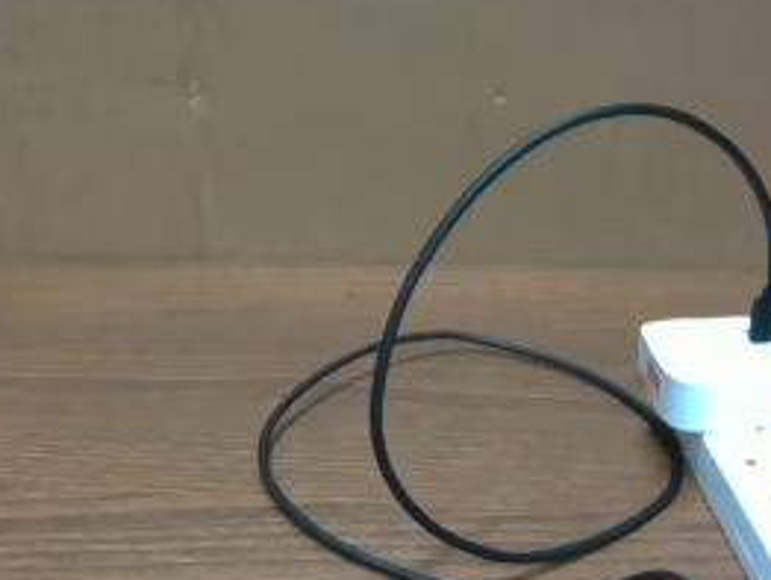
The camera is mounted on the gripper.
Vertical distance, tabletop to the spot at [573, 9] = 163 mm
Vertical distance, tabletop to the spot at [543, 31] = 150 mm
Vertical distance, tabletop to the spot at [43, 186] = 51 mm
